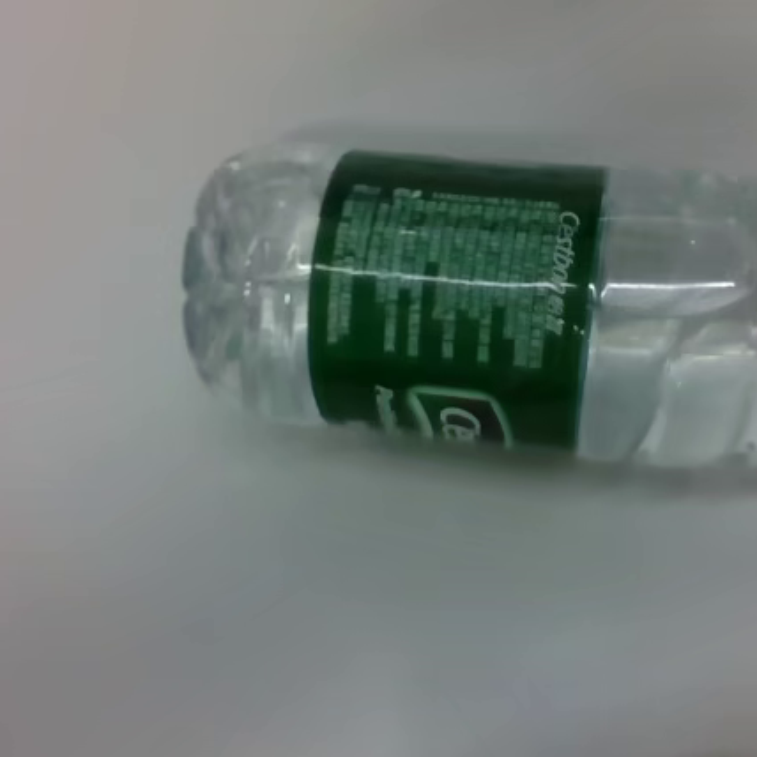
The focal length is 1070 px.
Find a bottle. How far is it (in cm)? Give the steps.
Location: (646, 319)
Edges: (585, 458), (606, 171)
Size in pixels = √((606 − 585)² + (458 − 171)²) = 288 px
Actual size ≈ 5.8 cm
Distance from the camera = focal length × actual size / size in pixels = 1070 × 5.8 / 288 = 21.5 cm
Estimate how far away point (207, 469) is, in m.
0.258
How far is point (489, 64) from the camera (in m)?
0.286
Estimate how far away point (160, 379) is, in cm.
26.7
